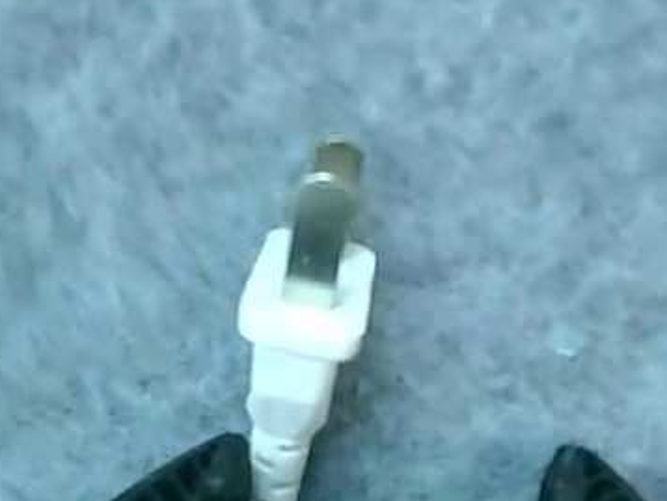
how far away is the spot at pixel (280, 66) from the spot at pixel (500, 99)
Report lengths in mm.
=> 27 mm
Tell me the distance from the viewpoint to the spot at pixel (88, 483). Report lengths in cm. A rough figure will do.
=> 12 cm
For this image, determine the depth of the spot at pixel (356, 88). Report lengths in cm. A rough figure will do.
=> 10 cm
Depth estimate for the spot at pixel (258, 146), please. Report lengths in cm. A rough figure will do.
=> 11 cm
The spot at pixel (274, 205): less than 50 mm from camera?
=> no
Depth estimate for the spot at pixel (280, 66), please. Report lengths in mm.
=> 105 mm
